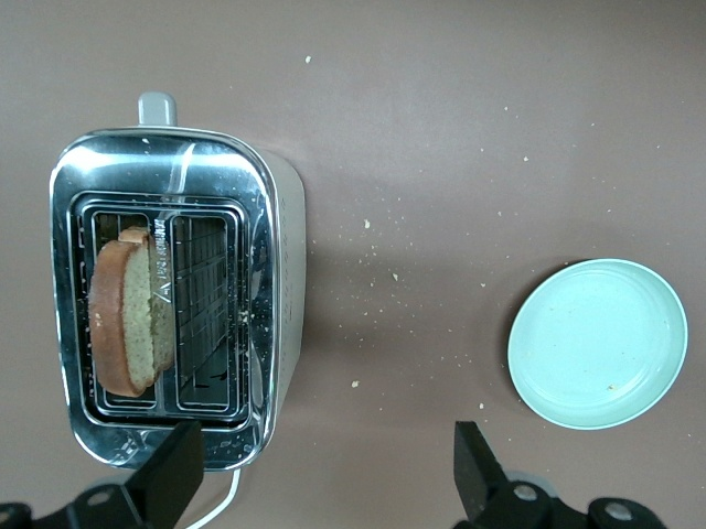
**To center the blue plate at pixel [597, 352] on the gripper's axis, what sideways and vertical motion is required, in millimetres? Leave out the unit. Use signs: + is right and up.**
(287, -61)

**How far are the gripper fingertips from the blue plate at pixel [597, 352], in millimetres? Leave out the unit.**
435

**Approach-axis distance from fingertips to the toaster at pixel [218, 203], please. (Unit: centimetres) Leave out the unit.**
12.1

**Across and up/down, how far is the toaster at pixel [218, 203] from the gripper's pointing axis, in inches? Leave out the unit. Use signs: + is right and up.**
(-3.1, 3.7)

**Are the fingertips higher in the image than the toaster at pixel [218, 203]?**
no

